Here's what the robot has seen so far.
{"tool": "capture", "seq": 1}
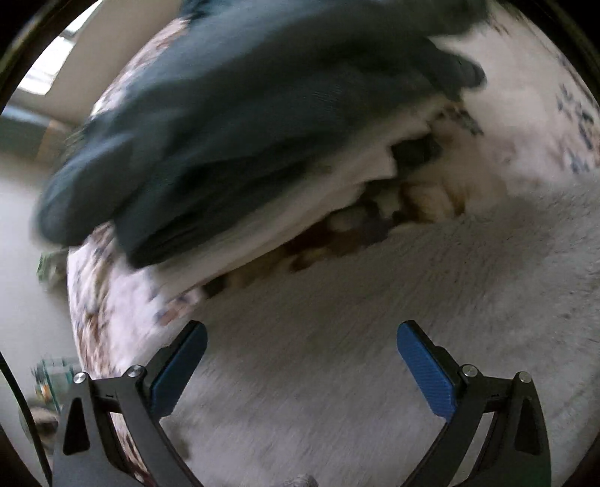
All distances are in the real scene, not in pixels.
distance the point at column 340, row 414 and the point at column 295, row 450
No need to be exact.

3 inches.

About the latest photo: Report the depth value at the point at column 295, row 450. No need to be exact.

7 inches.

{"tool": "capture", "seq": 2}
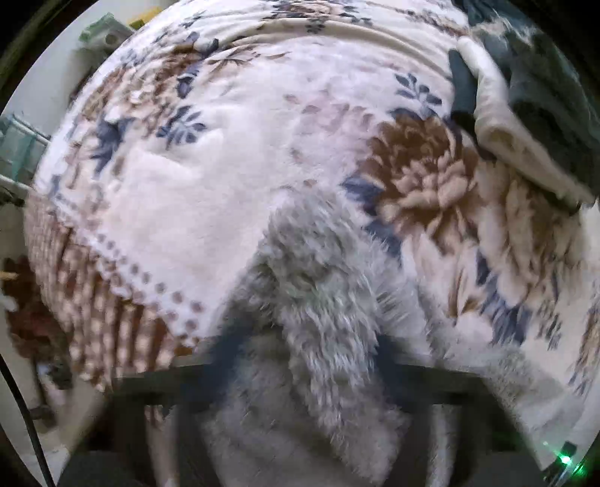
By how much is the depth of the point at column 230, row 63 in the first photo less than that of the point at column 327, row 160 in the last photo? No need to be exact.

5 inches.

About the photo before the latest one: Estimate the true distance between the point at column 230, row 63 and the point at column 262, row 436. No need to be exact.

13 inches.

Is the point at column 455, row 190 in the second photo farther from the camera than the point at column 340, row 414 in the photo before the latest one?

Yes.

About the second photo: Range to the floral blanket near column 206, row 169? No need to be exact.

9 inches.

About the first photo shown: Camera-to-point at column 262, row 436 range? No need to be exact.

8 inches.

